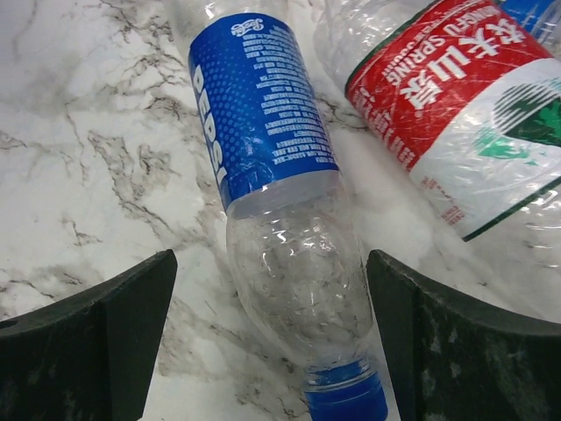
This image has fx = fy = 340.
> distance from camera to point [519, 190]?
115 millimetres
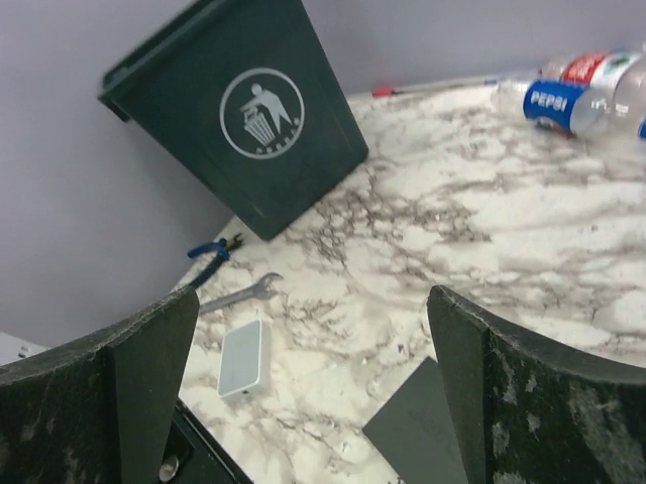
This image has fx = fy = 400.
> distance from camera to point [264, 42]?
541 millimetres
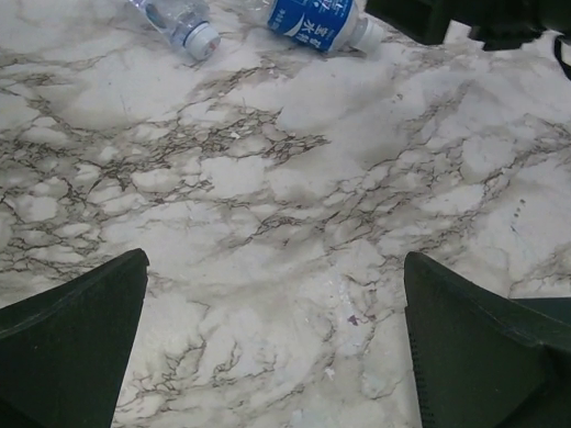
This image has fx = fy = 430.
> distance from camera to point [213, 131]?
399 millimetres
